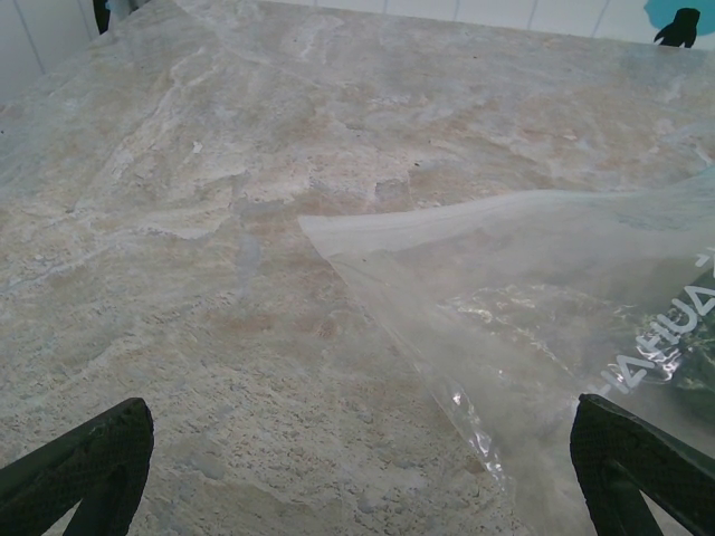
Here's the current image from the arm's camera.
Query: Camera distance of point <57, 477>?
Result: I'd estimate 0.067 meters.
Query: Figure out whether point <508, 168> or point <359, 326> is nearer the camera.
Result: point <359, 326>
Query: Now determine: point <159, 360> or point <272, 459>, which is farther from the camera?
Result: Point <159, 360>, I'd say.
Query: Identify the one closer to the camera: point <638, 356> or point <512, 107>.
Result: Point <638, 356> is closer to the camera.
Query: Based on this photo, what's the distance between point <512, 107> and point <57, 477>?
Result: Close to 0.321 meters.
